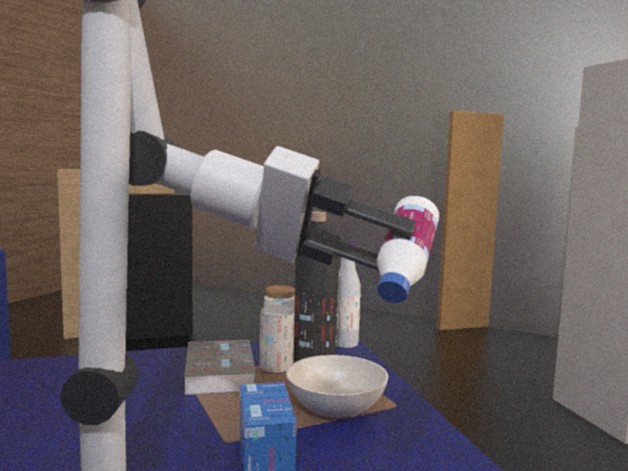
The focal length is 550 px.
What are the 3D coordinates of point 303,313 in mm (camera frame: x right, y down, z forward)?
(-21, 154, 1095)

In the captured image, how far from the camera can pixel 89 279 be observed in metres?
0.561

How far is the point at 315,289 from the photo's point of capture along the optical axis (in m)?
1.080

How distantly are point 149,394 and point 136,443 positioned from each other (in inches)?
6.60

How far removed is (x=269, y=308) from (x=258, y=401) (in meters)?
0.317

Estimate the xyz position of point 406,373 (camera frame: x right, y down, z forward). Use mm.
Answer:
(470, 704, 2814)

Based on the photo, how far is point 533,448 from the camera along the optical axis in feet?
6.896

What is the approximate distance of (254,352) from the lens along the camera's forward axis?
119.6 centimetres

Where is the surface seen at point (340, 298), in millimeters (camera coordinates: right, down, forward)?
(59, 140, 1229)

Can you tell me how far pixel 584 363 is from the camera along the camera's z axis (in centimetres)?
234.1

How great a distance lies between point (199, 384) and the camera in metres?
0.982

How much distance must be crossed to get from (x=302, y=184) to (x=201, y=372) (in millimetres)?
567

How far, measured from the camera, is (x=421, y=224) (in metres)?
0.576

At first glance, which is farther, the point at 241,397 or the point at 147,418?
the point at 147,418

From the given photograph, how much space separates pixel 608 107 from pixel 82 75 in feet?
7.236

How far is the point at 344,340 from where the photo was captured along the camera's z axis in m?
1.239

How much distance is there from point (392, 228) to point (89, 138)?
0.308 meters

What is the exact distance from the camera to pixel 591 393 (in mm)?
2307

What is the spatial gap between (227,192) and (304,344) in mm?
594
